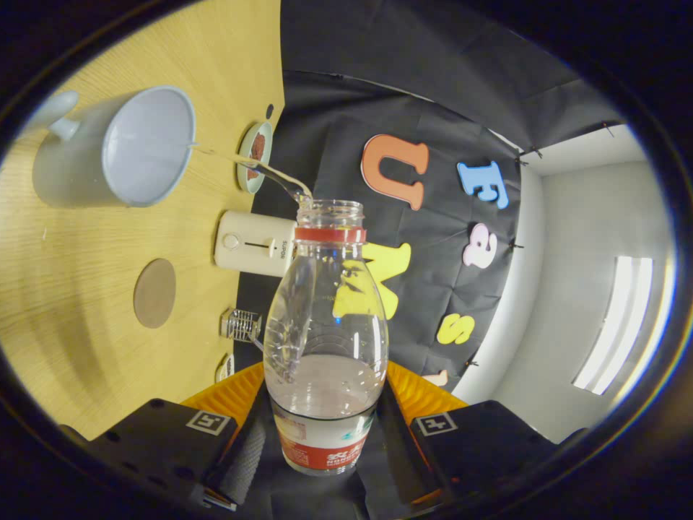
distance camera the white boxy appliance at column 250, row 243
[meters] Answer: about 0.410 m
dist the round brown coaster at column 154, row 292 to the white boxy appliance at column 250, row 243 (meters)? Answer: about 0.214 m
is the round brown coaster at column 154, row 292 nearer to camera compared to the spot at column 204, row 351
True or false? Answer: true
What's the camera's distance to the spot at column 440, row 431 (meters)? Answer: about 0.055 m
